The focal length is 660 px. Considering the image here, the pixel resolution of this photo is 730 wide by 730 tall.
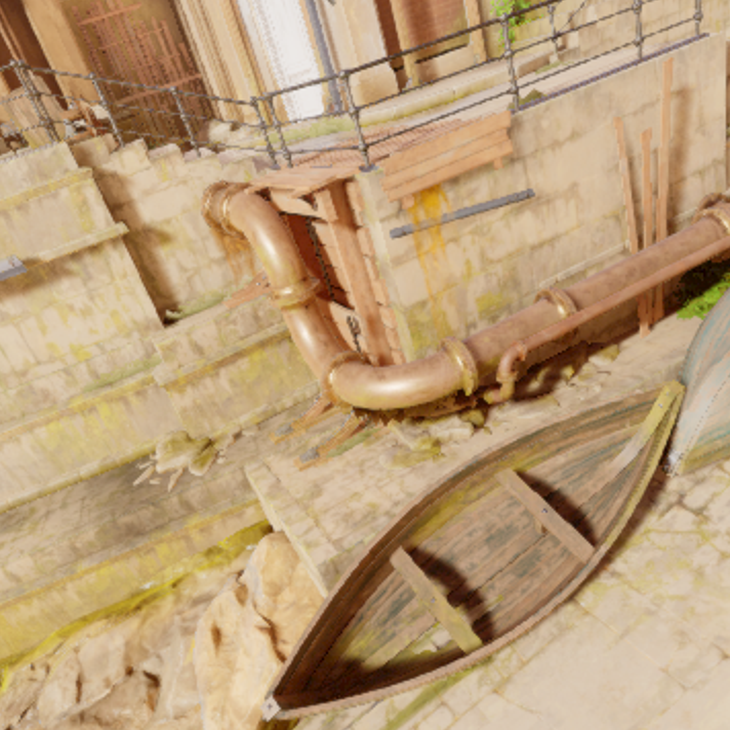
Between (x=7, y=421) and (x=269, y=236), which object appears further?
(x=7, y=421)

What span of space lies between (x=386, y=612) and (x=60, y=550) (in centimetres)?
488

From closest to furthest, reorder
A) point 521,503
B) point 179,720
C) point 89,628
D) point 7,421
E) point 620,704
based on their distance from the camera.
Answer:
point 620,704 < point 521,503 < point 179,720 < point 89,628 < point 7,421

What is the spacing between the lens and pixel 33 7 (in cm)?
1366

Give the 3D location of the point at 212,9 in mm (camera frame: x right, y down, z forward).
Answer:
(-3438, -7845, 15881)

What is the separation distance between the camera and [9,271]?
9325 mm

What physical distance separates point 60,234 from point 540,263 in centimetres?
665

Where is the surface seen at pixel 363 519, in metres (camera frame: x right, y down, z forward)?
(-0.01, 1.82, 7.41)

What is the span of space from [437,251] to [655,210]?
137 inches

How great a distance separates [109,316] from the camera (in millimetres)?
10093

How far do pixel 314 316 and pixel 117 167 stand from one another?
368cm

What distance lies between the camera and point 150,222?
33.2 ft

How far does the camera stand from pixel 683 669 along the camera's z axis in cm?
562

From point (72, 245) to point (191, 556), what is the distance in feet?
15.6

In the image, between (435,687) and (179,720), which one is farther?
(179,720)

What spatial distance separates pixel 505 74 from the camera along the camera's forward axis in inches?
447

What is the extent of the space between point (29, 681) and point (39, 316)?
5.21 meters

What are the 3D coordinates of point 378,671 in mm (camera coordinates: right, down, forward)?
(147, 3377, 6820)

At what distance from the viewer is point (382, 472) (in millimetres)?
8186

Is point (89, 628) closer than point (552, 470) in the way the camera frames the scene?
No

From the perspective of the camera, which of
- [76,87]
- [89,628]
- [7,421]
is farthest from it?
[76,87]

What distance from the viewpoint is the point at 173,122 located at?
54.6 feet

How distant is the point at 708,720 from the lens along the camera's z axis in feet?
17.0
